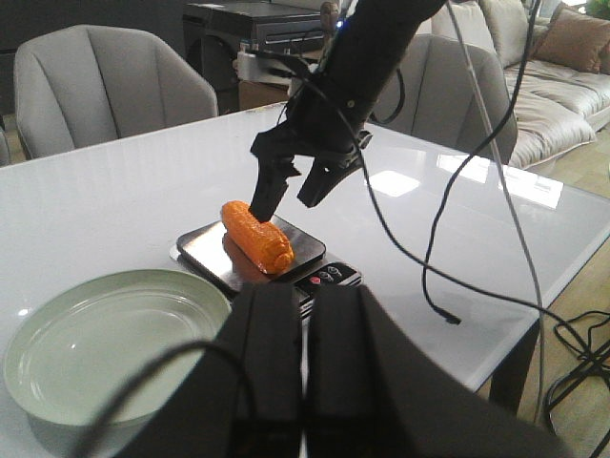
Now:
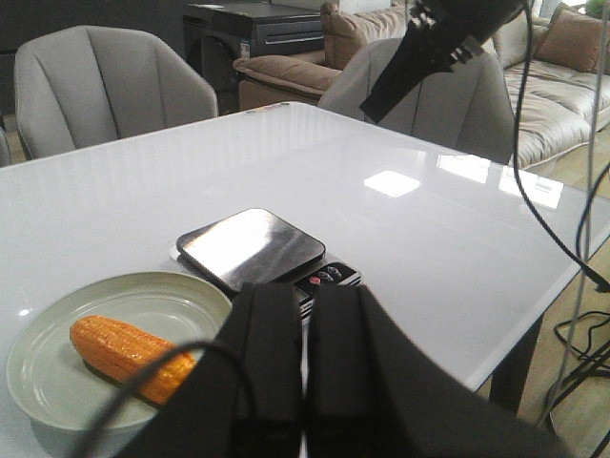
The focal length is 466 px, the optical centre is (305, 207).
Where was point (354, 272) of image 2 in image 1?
[354, 272]
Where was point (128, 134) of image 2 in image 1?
[127, 133]
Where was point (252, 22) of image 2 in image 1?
[251, 21]
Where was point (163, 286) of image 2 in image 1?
[162, 285]
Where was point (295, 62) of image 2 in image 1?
hidden
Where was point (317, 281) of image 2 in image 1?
[318, 280]
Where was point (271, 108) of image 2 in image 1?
[270, 107]
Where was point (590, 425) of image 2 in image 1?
[590, 425]
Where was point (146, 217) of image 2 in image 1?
[145, 216]
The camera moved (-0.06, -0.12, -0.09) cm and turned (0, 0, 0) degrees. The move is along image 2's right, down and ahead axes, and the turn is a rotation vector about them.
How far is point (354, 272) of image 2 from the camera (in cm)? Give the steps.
Match in image 1: (354, 272)
Lens distortion: small
Without the rotation = (354, 272) rotated by (0, 0, 0) degrees = (354, 272)
Shift in x = 354 - 354 = 0 px, too small to triangulate
Depth: about 54.3 cm
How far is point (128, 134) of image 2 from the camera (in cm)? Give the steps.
Match in image 1: (127, 133)
Lens distortion: small
Without the rotation = (127, 133) rotated by (0, 0, 0) degrees = (127, 133)
Shift in x = 127 - 128 = -1 px, too small to triangulate
Depth: about 124.4 cm
